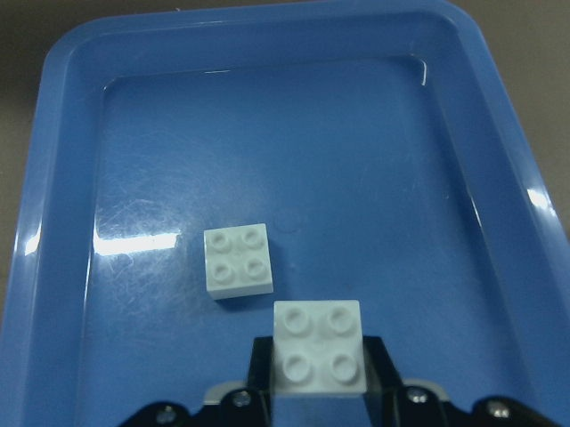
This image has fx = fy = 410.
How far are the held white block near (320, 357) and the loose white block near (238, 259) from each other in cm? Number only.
7.5
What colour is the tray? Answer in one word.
Blue
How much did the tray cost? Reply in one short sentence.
I can't tell the tray's price from the photo.
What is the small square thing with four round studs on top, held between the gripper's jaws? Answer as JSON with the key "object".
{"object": "toy building brick"}
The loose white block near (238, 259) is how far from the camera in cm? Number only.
20.5
